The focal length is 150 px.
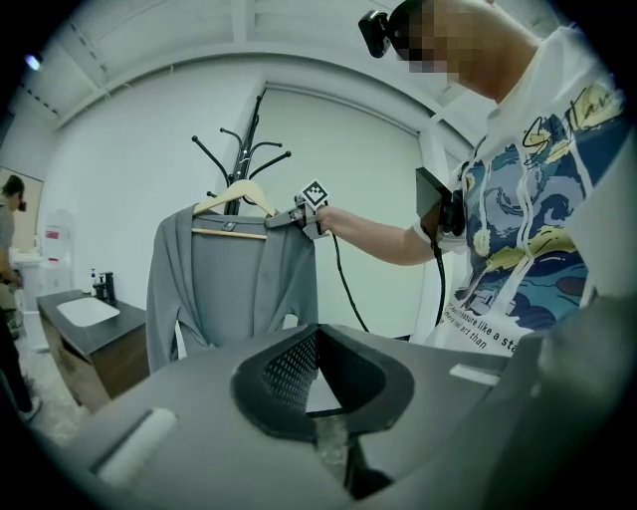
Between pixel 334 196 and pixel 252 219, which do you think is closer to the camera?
pixel 252 219

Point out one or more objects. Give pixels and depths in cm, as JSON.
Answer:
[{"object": "garment", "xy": [235, 289], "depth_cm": 39.5}]

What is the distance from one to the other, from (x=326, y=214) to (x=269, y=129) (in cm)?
93.8

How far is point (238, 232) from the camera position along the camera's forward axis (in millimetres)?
390

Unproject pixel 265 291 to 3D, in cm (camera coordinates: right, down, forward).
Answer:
(-15.5, 11.1, 41.0)

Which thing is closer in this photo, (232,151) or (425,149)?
(232,151)

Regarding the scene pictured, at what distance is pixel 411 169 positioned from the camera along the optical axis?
1.086 meters

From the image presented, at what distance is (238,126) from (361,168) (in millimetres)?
879

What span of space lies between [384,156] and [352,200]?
1.684 ft

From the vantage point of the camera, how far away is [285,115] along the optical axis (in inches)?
33.92

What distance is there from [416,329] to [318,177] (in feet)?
4.723

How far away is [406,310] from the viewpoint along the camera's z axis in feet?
3.513

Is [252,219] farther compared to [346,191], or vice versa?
[346,191]

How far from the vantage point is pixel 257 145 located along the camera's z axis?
54.1cm

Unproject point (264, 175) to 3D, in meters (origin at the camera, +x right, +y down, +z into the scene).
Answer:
(-0.346, -0.483, 0.856)

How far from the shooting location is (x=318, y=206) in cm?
39.5

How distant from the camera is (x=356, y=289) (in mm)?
978

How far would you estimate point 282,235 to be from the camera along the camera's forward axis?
16.45 inches
